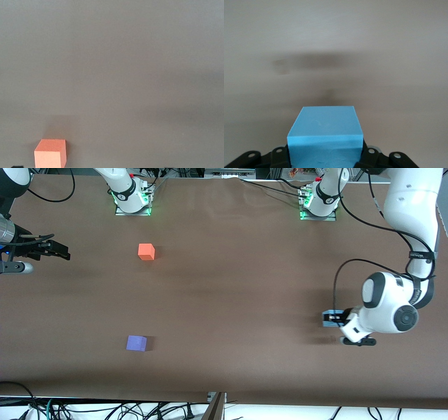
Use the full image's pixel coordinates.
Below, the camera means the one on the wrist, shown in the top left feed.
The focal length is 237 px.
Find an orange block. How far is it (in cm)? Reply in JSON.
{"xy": [50, 156], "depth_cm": 54.0}
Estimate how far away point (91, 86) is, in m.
0.55
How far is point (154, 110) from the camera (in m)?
0.57
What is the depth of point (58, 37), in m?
0.52
